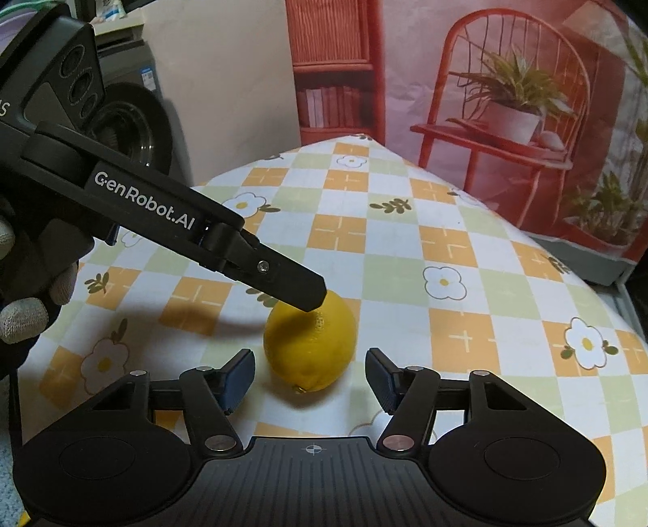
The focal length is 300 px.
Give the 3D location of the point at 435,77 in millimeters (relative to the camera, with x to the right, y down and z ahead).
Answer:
(275, -454, 511)

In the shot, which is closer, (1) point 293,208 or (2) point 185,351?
(2) point 185,351

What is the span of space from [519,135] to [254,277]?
757mm

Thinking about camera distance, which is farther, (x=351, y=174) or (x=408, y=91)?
(x=408, y=91)

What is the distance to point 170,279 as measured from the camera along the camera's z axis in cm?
27.0

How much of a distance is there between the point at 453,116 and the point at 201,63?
2.869 feet

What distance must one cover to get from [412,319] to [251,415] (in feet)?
0.448

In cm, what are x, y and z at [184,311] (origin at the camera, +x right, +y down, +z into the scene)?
(-10.7, 2.4, 24.3)

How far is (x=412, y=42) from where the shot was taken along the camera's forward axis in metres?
0.463

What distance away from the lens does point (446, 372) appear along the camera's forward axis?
188 millimetres

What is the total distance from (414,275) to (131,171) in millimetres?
232

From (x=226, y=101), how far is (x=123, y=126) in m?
0.408

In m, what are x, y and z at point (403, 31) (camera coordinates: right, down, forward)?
(0.196, -0.531, 0.448)

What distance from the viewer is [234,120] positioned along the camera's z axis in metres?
0.996

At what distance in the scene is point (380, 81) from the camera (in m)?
0.551

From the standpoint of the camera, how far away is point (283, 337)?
16.4cm

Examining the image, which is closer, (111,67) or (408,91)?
(408,91)

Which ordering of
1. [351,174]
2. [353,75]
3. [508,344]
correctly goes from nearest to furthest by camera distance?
[508,344] < [351,174] < [353,75]

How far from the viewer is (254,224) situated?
0.316 meters

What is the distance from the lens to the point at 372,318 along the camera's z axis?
22.6cm

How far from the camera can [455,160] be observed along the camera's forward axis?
650 mm

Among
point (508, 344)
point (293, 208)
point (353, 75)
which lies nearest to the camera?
point (508, 344)

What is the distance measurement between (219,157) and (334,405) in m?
1.185
